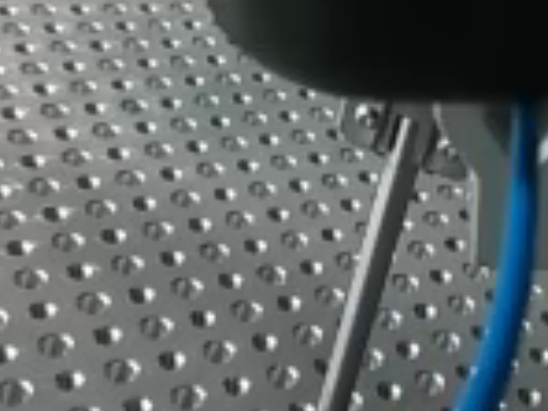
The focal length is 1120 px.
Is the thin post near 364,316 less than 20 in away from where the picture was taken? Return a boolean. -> true
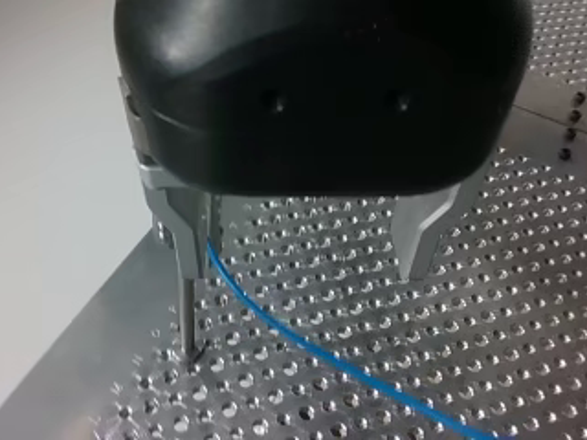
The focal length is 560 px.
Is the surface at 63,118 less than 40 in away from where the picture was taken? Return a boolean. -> true
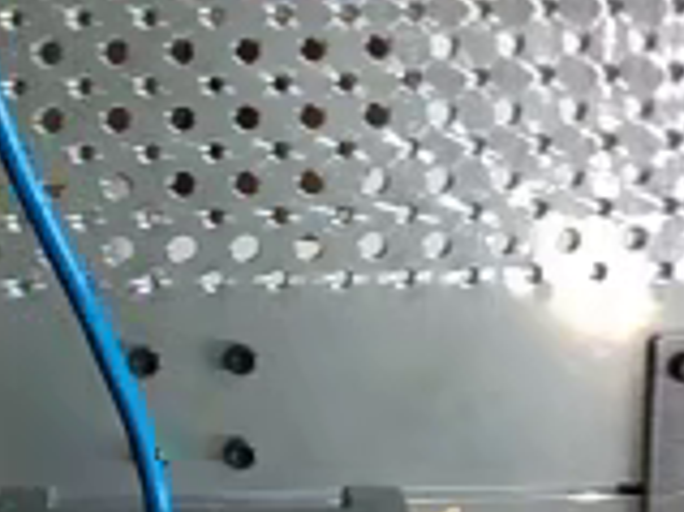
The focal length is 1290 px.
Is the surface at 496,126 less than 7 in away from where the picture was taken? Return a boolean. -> false
